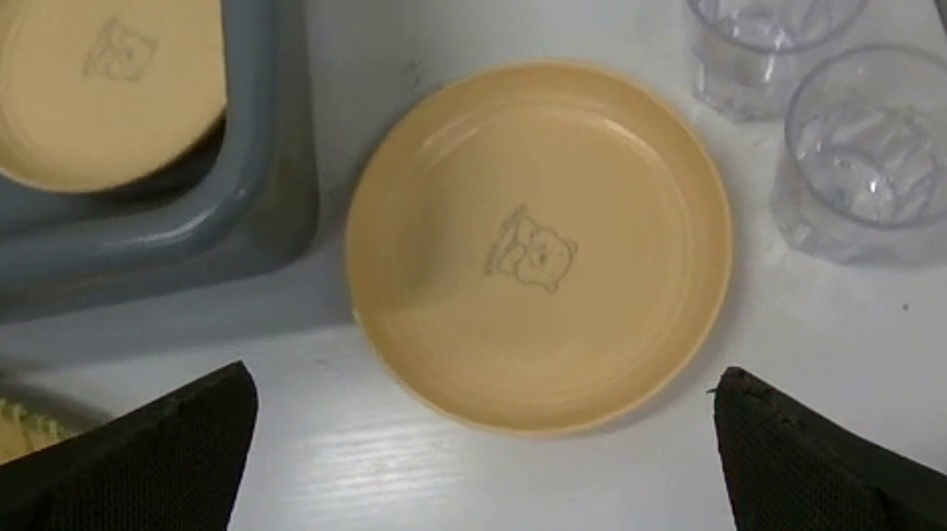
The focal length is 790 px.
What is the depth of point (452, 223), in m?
0.43
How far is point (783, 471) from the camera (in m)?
0.11
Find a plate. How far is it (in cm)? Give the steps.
Location: (542, 219)
Opposite edges: (348, 248), (731, 248)
Size in pixels = 731 - 348 = 383 px
Real size ≈ 19.7 cm
Depth = focal length × real size / size in pixels = 790 × 19.7 / 383 = 40.6 cm
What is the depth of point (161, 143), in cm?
45.0
